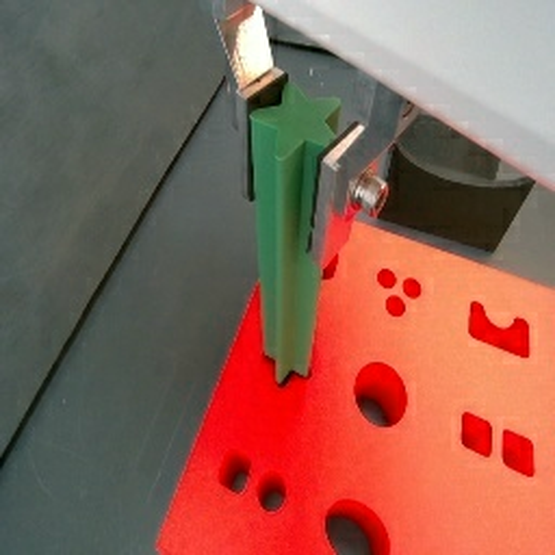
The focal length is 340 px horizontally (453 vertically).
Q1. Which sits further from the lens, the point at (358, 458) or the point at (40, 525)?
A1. The point at (40, 525)

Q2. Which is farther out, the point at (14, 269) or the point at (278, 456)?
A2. The point at (14, 269)

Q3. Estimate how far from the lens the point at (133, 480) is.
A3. ~26.1 cm

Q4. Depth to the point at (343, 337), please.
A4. ~25.3 cm

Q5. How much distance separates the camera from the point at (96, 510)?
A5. ~25.3 cm

